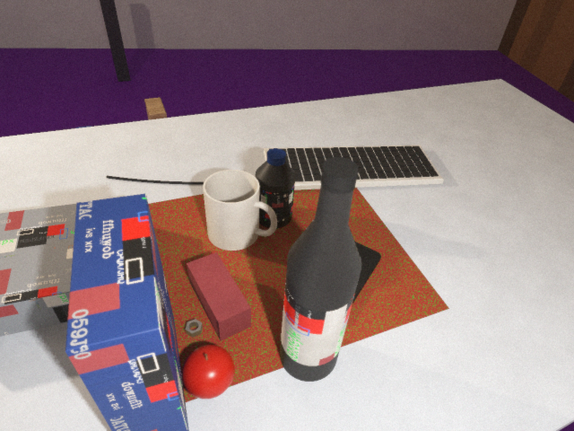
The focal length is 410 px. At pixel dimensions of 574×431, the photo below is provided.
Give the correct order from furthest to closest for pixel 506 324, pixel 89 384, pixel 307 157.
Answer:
pixel 307 157 → pixel 506 324 → pixel 89 384

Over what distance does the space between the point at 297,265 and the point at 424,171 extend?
0.54 meters

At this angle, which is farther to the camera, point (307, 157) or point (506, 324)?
point (307, 157)

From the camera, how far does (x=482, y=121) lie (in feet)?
3.47

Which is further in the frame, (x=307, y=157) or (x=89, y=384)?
(x=307, y=157)

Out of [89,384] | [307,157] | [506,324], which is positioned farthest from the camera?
[307,157]

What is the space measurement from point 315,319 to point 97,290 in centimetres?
20.3

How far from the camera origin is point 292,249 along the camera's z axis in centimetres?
41.2

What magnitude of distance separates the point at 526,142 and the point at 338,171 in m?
0.88

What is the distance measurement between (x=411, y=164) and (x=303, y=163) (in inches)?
9.05

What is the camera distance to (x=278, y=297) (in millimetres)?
607

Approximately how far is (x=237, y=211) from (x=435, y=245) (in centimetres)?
34.9

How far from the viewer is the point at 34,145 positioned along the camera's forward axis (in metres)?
0.85

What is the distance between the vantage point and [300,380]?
0.52 m

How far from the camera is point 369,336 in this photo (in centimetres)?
56.5

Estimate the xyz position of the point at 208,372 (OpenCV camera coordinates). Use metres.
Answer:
(-0.086, 0.173, 0.465)

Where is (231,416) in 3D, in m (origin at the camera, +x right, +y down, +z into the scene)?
(-0.063, 0.231, 0.482)

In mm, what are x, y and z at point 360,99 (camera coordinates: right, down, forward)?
(201, -315, 1103)

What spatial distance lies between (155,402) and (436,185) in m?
0.66

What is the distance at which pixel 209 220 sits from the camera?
0.65 metres

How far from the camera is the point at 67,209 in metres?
0.64

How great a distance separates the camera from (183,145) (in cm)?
88.5
